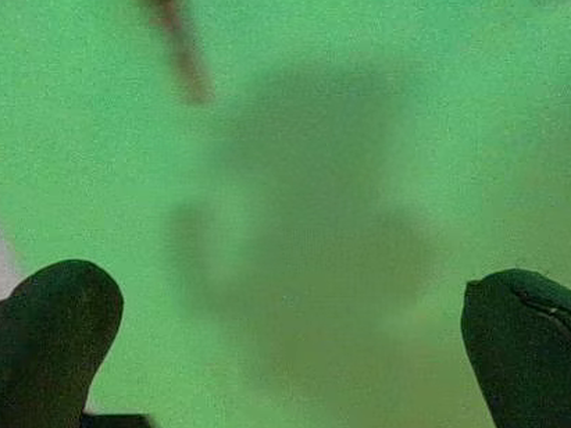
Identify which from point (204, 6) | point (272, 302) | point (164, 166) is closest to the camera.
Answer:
point (204, 6)

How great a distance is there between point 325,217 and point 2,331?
0.15 metres

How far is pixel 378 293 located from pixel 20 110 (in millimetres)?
150

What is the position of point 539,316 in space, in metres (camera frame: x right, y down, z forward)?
(0.035, 0.014, 0.081)

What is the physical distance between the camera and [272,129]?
7.50 inches

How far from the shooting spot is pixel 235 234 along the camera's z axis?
0.21m

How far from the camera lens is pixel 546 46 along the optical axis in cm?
17.6

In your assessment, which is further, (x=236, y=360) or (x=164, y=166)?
(x=236, y=360)

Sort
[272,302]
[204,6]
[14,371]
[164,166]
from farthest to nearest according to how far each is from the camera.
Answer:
[272,302]
[164,166]
[204,6]
[14,371]

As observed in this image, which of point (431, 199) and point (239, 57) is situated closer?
point (239, 57)

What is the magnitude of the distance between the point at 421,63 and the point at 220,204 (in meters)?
0.08

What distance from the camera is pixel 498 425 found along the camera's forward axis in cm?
8.9

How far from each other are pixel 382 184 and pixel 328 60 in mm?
48

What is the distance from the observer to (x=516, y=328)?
0.280ft

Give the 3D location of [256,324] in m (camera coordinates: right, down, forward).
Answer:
(-0.013, 0.048, 0.242)

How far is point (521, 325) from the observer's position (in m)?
0.08

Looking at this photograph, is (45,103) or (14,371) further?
(45,103)

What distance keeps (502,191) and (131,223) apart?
13.4 cm

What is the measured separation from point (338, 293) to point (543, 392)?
0.505 feet

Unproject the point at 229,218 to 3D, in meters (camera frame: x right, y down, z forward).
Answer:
(-0.021, 0.002, 0.211)

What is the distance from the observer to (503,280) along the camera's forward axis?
9.2cm

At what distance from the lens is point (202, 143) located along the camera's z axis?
194 millimetres

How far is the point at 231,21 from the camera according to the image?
0.17 m
